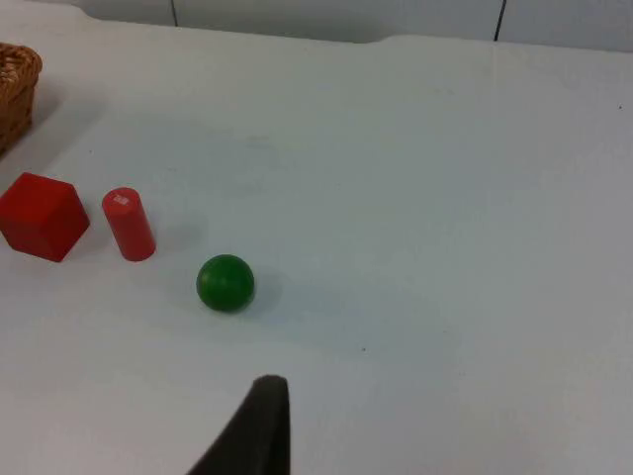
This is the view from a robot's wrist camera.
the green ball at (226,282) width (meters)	0.044
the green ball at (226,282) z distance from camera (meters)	0.447
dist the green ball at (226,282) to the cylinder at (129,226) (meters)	0.093
